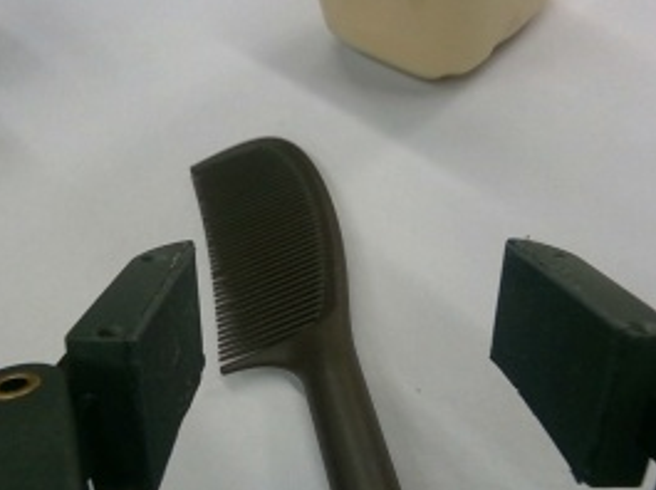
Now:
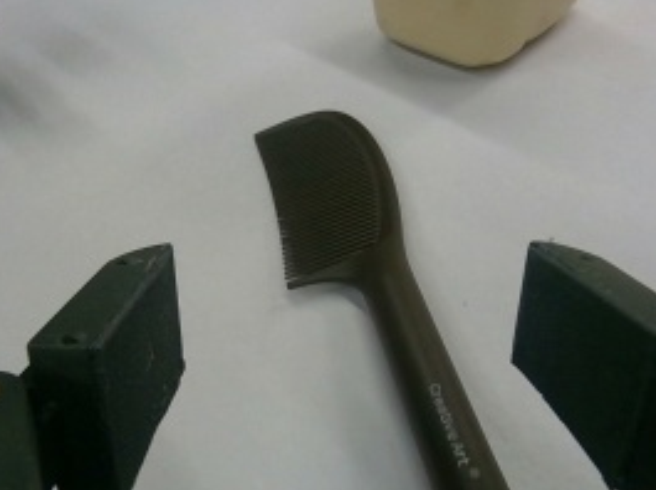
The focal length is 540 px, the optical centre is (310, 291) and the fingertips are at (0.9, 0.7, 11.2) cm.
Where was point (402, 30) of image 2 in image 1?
[354, 35]
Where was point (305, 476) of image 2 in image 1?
out of view
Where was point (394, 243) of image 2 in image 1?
[339, 321]
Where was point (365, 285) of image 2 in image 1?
[304, 371]
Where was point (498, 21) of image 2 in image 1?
[462, 24]
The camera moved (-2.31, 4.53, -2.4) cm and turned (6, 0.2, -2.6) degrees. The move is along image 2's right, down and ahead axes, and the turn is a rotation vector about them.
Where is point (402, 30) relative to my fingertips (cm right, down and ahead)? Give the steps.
Match in image 1: (354, 35)
Lens distortion: small
Corrected for the turn = (354, 35) rotated by (-6, -0.2, 2.6) degrees = (360, 103)
Parallax in y = 103 − 30 = 73 px
Pixels from centre = 103 − 291 = -188 px
Depth = (focal length × move down − pixels from centre × move ahead) ÷ parallax = (540 × 4.53 − (-188) × (-2.4)) ÷ 73 = (2446.2 − 451.2) ÷ 73 = 1995 ÷ 73 = 27.3 cm
Right of the camera = (x − centre x) × depth ÷ focal length = (402 − 310) × 27.3 ÷ 540 = 4.7 cm
Down from the camera = (y − centre y) × depth ÷ focal length = (30 − 291) × 27.3 ÷ 540 = -13.2 cm
From the fingertips = (right, down, depth) − fingertips = (4.7, -13.2, 27.3) − (0.9, 0.7, 11.2) = (3.8, -13.9, 16.1) cm
Between the fingers? no
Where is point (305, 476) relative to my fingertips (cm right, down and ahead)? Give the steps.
Match in image 1: out of view, so can't triangulate
Depth by eye ≈ 16.3 cm
Right of the camera = (x − centre x) × depth ÷ focal length = (305 − 310) × 16.3 ÷ 540 = -0.2 cm
Down from the camera = (y − centre y) × depth ÷ focal length = (476 − 291) × 16.3 ÷ 540 = 5.6 cm
From the fingertips = (right, down, depth) − fingertips = (-0.2, 5.6, 16.3) − (0.9, 0.7, 11.2) = (-1.1, 4.9, 5.1) cm
Between the fingers? no
